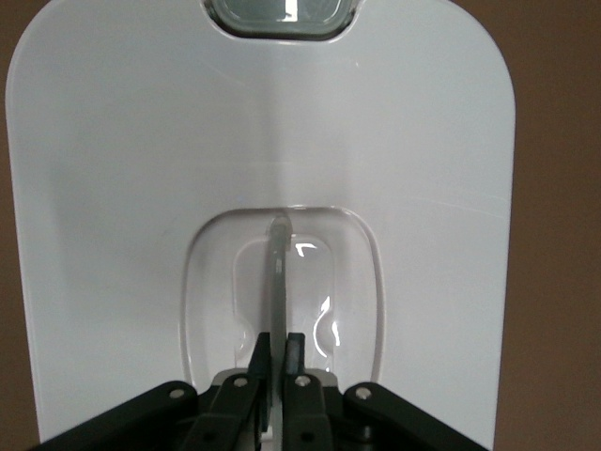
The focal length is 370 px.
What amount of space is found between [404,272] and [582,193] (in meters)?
0.290

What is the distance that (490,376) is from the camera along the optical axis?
0.204 meters

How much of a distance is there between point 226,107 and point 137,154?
0.045 meters

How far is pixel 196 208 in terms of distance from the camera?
6.61 inches

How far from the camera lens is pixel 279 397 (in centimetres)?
13.4

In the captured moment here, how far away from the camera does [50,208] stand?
0.522ft

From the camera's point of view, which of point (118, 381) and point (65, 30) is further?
point (118, 381)

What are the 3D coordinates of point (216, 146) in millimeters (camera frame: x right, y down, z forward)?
(-40, -38, 165)

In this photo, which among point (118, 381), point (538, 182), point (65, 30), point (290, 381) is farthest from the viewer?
point (538, 182)

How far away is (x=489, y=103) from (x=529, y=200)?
218mm

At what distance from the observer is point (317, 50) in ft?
0.552

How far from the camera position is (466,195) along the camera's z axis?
7.13 inches

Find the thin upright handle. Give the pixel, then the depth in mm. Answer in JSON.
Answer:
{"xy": [279, 272], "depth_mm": 165}

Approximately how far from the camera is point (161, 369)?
0.178 metres

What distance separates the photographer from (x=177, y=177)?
16.4cm

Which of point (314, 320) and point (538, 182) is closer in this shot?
point (314, 320)

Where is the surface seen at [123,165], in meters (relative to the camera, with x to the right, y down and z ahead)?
(-0.080, -0.028, 0.161)

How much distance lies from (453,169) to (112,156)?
0.159 m
